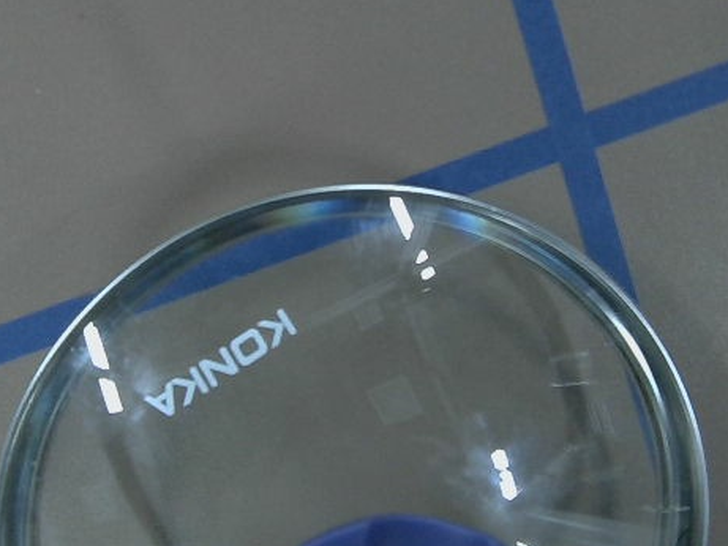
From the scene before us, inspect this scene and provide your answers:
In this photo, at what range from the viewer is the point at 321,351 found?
197 millimetres

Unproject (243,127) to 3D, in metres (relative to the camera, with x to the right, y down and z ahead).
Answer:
(-0.031, -0.038, 0.187)

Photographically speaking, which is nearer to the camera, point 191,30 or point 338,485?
point 191,30

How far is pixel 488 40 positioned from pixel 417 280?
2.57 inches

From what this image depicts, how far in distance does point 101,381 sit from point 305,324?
0.056 metres

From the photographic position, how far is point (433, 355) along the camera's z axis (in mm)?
200

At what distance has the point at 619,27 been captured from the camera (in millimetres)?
192

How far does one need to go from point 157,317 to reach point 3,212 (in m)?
0.048

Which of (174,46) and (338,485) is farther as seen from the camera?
(338,485)

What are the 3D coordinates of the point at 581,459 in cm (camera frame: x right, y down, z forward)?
(6.1, 5.2, 21.0)

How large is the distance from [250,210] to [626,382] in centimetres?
11.3

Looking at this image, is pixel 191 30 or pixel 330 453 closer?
pixel 191 30

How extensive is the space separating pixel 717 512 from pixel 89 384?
188 millimetres

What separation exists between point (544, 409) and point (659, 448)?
34 millimetres

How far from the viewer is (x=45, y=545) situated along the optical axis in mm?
199

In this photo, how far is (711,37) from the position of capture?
0.639 feet

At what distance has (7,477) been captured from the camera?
19.3 centimetres

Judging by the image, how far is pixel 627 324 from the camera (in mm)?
200

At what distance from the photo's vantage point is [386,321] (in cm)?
19.7

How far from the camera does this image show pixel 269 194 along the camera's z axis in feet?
0.627

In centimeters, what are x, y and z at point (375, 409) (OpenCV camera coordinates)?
(0.3, 3.7, 20.2)
